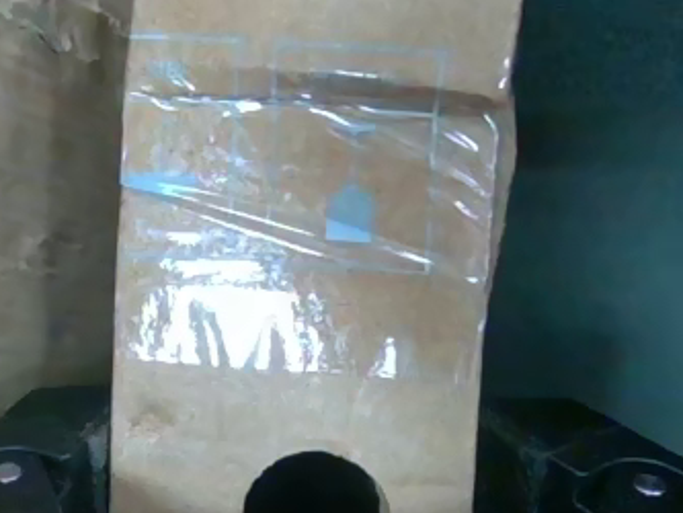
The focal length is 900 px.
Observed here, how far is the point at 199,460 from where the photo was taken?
0.420 ft

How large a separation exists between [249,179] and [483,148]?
33 mm

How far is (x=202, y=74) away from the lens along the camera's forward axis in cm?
12.9

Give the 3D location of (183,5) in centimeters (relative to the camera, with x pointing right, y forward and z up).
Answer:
(-2.3, 12.9, 3.6)

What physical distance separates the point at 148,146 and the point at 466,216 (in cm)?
4.6

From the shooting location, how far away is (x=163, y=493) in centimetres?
12.8

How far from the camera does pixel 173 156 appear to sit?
0.423ft

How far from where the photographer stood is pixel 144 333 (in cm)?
12.9

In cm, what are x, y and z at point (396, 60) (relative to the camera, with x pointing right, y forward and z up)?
(0.7, 12.9, 2.7)

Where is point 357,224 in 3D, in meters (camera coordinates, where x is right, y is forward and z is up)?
(0.002, 0.129, 0.004)

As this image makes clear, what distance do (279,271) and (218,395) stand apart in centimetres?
2.0

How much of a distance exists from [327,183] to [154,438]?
0.147ft

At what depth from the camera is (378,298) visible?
0.129 metres

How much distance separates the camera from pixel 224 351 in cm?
12.9

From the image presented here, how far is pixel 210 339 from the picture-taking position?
12.9cm

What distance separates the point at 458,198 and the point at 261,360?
36 mm

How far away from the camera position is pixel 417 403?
0.423 feet

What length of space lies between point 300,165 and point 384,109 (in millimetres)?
14
